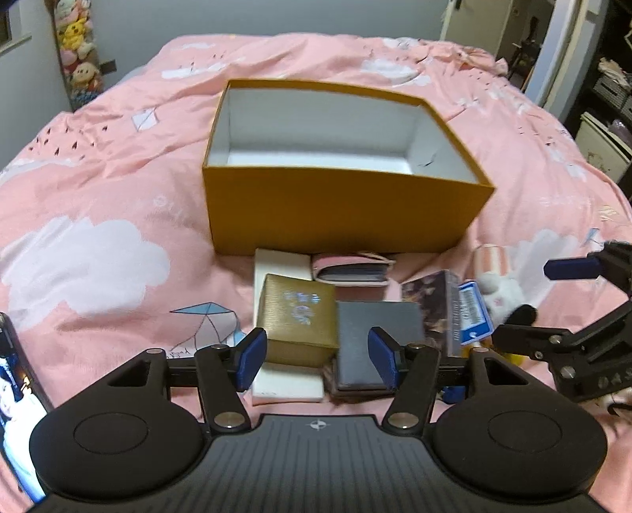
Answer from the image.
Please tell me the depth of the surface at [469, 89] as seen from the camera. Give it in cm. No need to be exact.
It's 79 cm away.
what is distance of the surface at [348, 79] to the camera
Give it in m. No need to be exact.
Looks like 0.58 m.
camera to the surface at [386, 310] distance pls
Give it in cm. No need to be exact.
Its depth is about 23 cm.
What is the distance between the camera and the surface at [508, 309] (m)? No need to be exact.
It's roughly 0.24 m from the lens.
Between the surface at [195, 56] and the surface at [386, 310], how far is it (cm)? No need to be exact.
The distance is about 97 cm.
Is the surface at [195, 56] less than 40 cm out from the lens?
No
